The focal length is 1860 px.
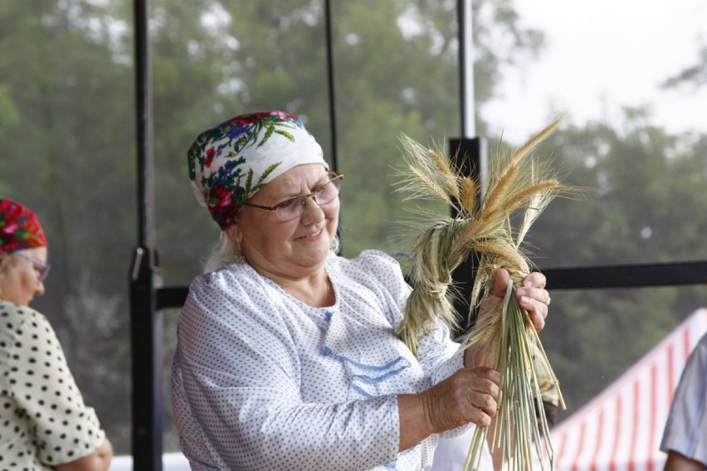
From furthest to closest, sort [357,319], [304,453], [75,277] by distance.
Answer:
[75,277] > [357,319] > [304,453]

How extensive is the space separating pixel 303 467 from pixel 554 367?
12618 millimetres

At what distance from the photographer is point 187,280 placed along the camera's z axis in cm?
1470

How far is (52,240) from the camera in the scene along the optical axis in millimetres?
13953

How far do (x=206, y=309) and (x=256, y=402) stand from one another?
0.39 m

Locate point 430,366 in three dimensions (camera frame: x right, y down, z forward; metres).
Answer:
(0.17, 0.30, 4.22)

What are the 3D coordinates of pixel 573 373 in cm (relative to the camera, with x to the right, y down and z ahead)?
(193, 121, 1625)

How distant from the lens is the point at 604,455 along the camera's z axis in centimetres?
766

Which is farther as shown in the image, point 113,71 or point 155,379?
point 113,71

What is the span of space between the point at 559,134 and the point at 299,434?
13263mm

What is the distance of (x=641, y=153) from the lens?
16719 mm

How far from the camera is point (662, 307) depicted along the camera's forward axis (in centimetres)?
1636

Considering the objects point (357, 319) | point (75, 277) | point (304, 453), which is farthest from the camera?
point (75, 277)

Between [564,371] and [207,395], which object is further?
[564,371]

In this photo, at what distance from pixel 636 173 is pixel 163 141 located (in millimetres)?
4617

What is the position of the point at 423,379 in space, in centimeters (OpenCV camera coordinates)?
(15, 32, 410)

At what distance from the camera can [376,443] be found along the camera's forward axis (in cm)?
356

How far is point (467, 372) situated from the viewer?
137 inches

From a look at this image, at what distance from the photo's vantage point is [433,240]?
3.85m

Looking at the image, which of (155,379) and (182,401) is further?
(155,379)

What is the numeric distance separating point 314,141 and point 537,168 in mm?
640

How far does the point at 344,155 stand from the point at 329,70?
320 inches

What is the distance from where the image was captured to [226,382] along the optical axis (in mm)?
3727
